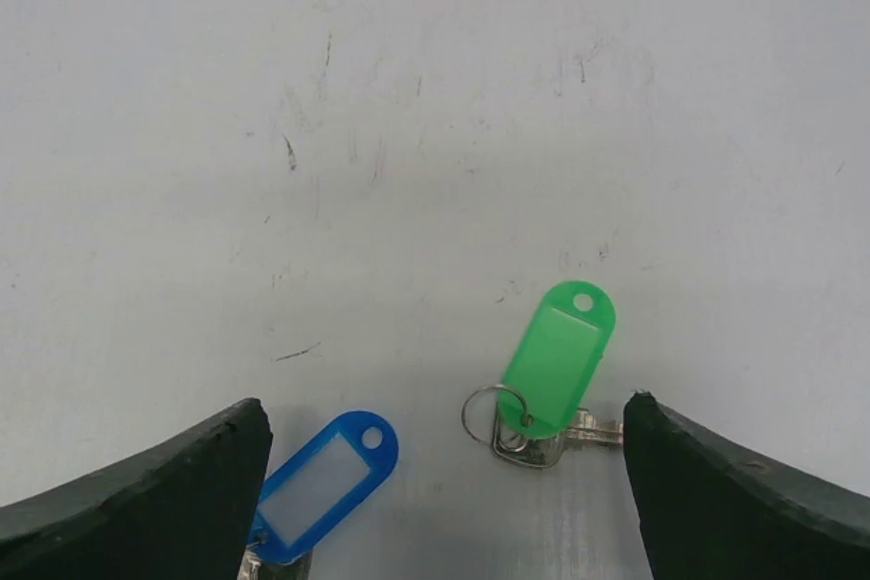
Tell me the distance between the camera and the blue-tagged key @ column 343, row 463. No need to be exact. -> approximately 16 centimeters
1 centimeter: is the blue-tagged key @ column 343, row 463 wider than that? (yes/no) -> yes
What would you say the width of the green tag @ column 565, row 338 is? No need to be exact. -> approximately 2 centimeters
